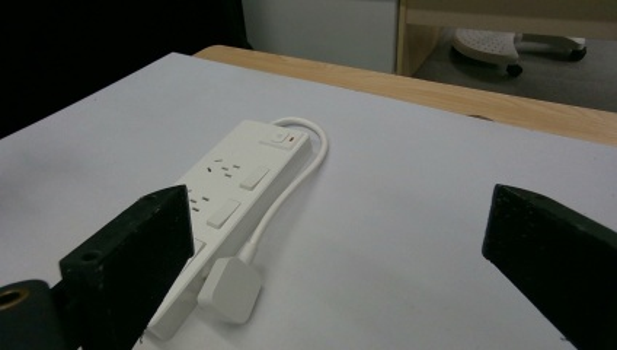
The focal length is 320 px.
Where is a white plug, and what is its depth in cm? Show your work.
Pixel: (232, 286)
Edges: (208, 278), (254, 301)
Size in the image = √((254 − 208)² + (301 − 278)²) = 51 px
True size ≈ 3.6 cm
Depth = focal length × true size / size in the image = 320 × 3.6 / 51 = 22.6 cm
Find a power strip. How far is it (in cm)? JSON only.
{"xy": [239, 178], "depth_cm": 28.5}
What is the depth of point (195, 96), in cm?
46.7
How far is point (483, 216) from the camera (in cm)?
25.3
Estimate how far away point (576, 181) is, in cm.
26.6
